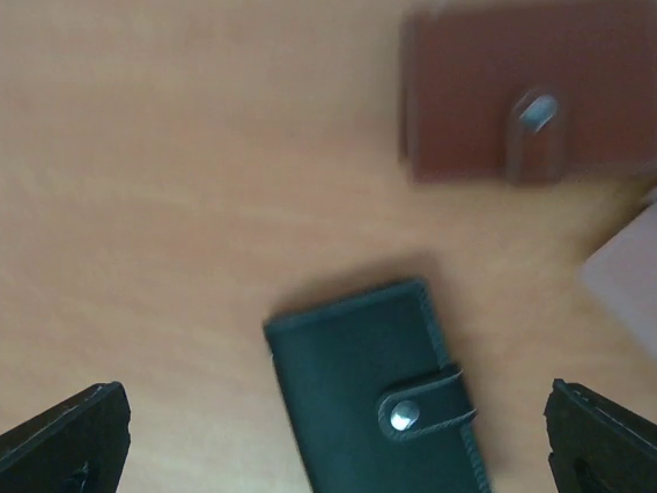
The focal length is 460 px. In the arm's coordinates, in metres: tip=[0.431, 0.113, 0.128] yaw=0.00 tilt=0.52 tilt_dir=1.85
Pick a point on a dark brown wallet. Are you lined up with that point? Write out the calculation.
Dark brown wallet: pixel (543, 92)
Going straight down, the gripper lands at: (372, 338)
Offset right in the image ~ 0.068 m
Offset up in the image ~ 0.099 m
Image right, in the arm's axes = (cos(yaw), sin(yaw)) = (cos(0.00), sin(0.00)) = (1.000, 0.000)
Image up, in the arm's axes = (-sin(yaw), cos(yaw)) = (0.000, 1.000)
Move = offset right * image right + offset up * image up = 0.068 * (1.000, 0.000) + 0.099 * (0.000, 1.000) = (0.068, 0.099) m
New position = tip + move = (0.431, 0.113) + (0.068, 0.099) = (0.499, 0.212) m
Distance to move = sqrt(0.068**2 + 0.099**2) = 0.120 m
Lined up (within 0.02 m)? 0.120 >= 0.02, so no
